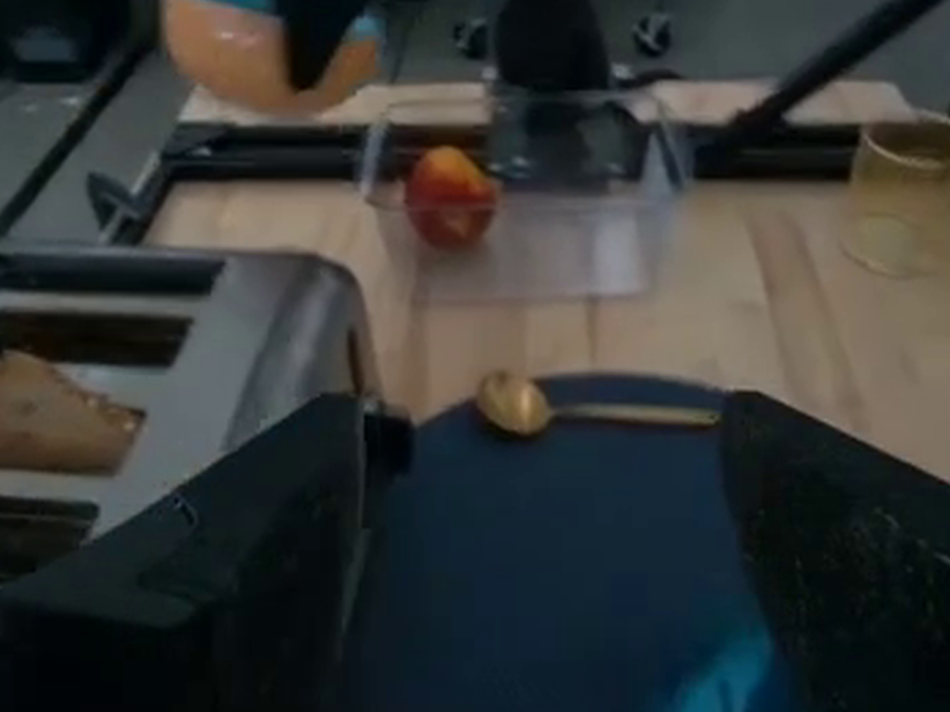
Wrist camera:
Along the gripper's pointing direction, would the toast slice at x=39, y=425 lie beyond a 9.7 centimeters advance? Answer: yep
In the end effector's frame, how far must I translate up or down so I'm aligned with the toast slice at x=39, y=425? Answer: 12.7 centimeters down
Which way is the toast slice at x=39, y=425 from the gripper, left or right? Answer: left
